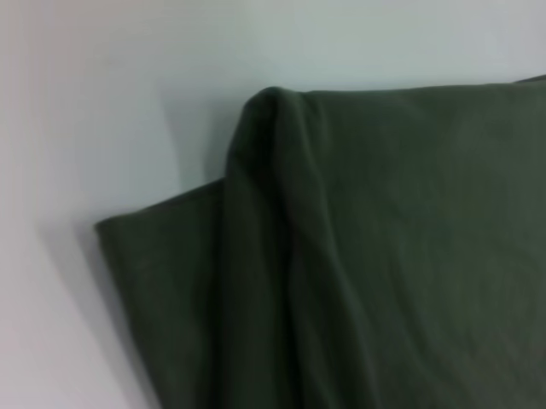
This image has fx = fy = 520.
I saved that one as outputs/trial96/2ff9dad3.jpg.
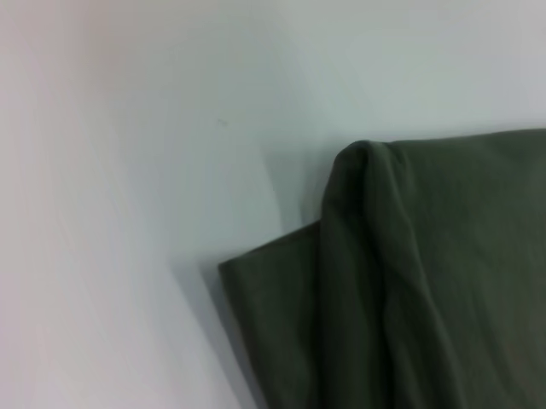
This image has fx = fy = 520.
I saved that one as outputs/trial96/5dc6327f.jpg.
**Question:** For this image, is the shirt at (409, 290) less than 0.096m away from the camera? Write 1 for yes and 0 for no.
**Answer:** 0

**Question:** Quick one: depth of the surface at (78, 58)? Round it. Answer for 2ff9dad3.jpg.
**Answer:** about 0.20m

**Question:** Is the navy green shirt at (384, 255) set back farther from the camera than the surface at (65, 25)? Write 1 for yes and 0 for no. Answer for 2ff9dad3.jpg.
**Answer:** 1

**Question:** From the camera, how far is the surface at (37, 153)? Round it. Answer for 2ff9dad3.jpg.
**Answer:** about 0.18m

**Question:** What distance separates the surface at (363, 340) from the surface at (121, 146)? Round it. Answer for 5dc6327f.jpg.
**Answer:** about 0.12m

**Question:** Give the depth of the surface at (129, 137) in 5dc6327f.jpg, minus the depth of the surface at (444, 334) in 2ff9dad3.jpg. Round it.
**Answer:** -0.03m

